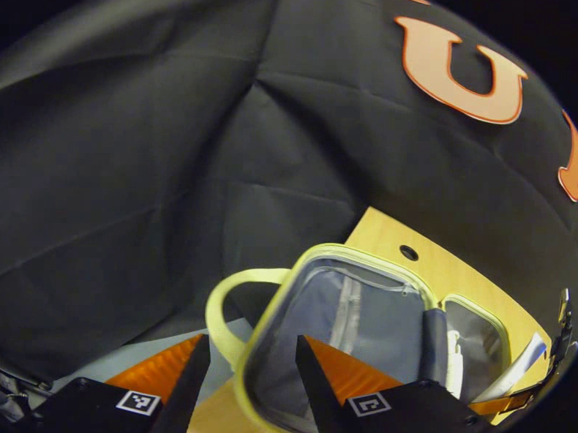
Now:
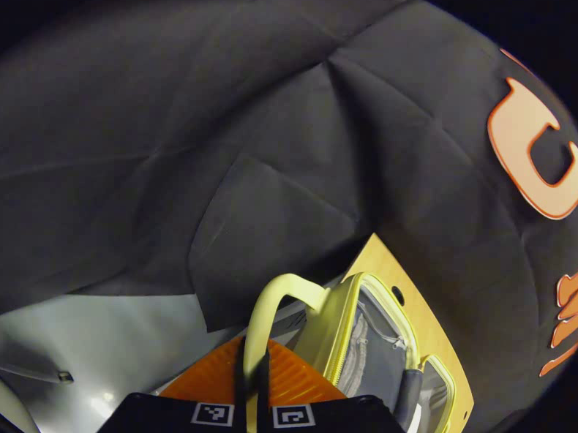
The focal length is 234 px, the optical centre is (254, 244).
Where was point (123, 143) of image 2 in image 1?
[126, 200]
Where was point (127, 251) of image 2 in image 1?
[167, 292]
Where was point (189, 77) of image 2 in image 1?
[151, 137]
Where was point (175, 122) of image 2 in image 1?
[159, 173]
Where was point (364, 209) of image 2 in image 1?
[350, 189]
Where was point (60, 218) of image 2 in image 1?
[98, 271]
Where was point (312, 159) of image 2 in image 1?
[287, 164]
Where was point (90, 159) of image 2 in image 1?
[106, 218]
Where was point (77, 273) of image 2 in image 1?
[128, 321]
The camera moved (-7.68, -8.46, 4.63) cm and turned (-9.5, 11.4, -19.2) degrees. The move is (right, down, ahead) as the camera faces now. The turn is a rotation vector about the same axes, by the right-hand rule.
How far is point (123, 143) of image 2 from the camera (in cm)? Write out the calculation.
In image 1: (126, 200)
Lens distortion: too large to triangulate
Depth by eye ≈ 32.2 cm
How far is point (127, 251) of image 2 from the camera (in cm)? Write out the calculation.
In image 1: (167, 292)
Lens distortion: too large to triangulate
Depth by eye ≈ 61.6 cm
